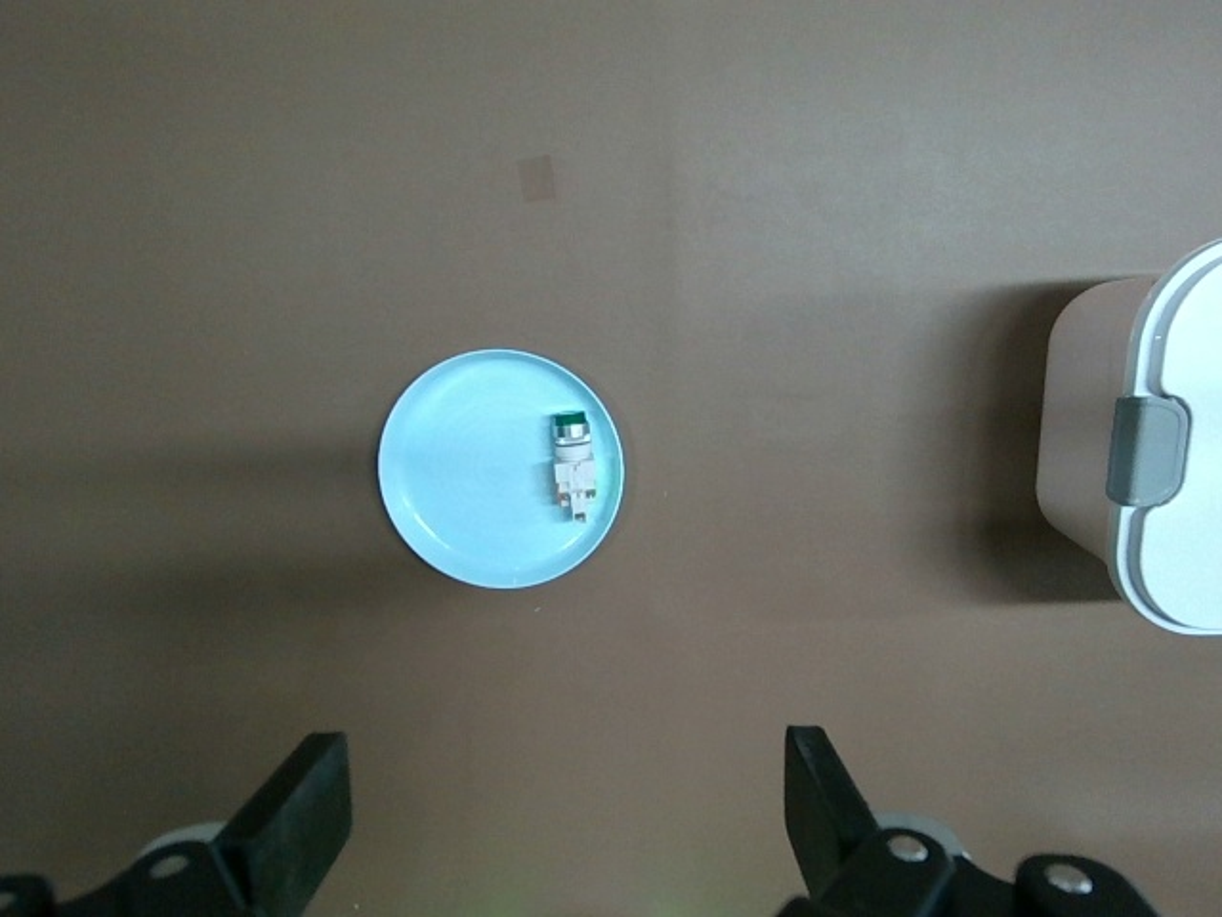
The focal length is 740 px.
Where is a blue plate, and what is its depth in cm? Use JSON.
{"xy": [464, 457], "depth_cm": 57.3}
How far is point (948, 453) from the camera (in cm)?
58.0
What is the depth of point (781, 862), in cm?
65.6
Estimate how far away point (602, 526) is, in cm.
57.4
